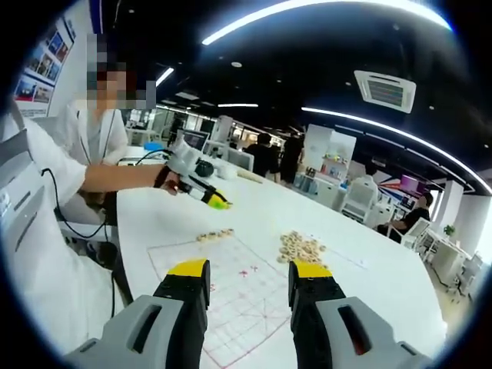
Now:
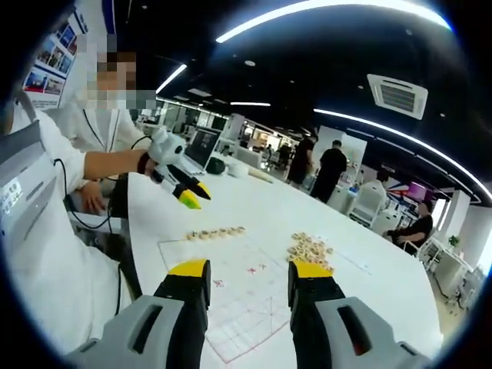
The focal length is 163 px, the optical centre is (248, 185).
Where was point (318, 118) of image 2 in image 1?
[306, 116]
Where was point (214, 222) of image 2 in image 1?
[203, 225]
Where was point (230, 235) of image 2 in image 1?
[219, 238]
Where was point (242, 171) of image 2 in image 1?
[231, 173]
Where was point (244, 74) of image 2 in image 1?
[230, 75]
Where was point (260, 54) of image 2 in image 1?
[247, 55]
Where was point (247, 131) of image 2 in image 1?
[235, 133]
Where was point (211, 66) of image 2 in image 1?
[198, 69]
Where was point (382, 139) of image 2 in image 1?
[371, 134]
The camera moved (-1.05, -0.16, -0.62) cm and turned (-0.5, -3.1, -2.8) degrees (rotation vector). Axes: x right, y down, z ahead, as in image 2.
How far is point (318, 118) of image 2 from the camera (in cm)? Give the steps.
In image 1: (306, 116)
Lens distortion: too large to triangulate
Depth ≈ 443.1 cm
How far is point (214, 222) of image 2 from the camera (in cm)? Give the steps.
In image 1: (203, 225)
Lens distortion: small
With the camera's turn undone = (203, 225) rotated by (0.5, 3.1, 2.8) degrees = (211, 221)
Shift in x = 211 - 214 = -3 px, too small to triangulate
Depth ≈ 47.3 cm
